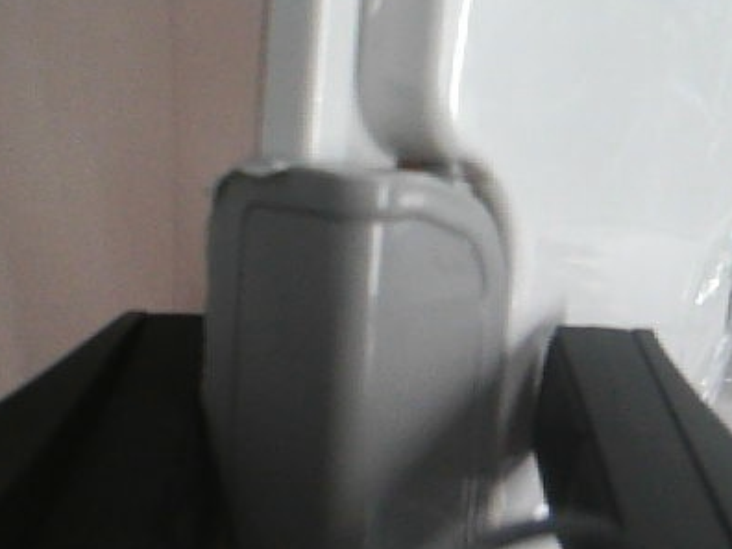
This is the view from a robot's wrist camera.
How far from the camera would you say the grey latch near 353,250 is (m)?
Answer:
0.083
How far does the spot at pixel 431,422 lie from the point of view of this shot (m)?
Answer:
0.095
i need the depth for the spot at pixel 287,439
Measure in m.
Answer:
0.091
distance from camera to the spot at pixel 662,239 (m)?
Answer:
0.132
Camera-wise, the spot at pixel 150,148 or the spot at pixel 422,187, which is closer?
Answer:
spot at pixel 422,187
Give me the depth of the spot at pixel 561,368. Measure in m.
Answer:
0.101
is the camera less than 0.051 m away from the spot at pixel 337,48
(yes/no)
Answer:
no
